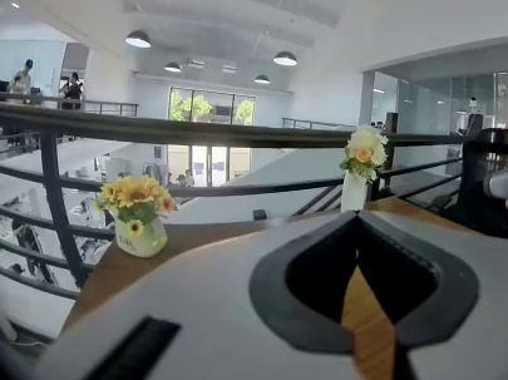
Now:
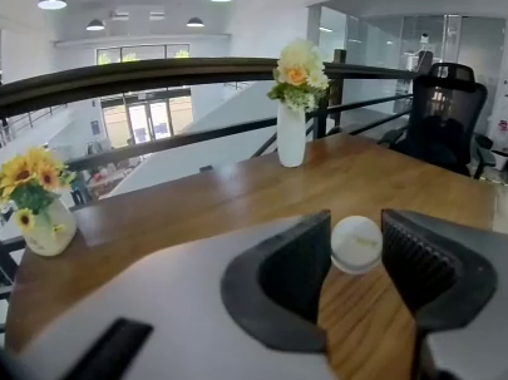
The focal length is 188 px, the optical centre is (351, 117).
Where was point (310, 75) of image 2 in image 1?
[373, 155]
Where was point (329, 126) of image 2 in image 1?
[380, 187]
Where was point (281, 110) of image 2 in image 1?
[348, 179]
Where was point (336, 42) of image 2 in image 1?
[389, 103]
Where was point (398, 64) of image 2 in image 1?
[449, 124]
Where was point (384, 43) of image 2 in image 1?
[435, 103]
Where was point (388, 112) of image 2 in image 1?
[439, 174]
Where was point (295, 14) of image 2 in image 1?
[351, 79]
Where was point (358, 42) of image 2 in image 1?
[409, 102]
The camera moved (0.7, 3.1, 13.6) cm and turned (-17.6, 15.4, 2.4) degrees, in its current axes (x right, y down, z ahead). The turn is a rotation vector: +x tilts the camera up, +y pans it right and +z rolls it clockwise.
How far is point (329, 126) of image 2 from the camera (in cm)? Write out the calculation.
Match in image 1: (380, 187)
Lens distortion: small
Without the rotation = (380, 187) rotated by (17.6, -15.4, -2.4) degrees = (330, 126)
Shift in x = 330 − 329 = 1 px, too small to triangulate
Depth ≈ 306.5 cm
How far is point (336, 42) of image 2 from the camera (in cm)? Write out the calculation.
Match in image 1: (389, 103)
Lens distortion: small
Without the rotation = (389, 103) rotated by (17.6, -15.4, -2.4) degrees = (337, 41)
Shift in x = 337 − 336 = 1 px, too small to triangulate
Depth ≈ 454.9 cm
